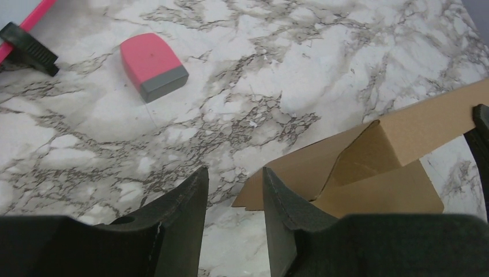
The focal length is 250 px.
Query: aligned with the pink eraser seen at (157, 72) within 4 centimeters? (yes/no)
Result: No
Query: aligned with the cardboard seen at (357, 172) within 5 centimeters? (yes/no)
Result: No
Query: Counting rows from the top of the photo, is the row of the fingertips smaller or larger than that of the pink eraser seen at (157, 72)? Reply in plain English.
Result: The row number is larger for the fingertips.
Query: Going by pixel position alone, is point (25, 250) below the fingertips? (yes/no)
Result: Yes.
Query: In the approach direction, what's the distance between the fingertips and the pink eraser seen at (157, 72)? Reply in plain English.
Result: Around 10.0 centimeters forward.
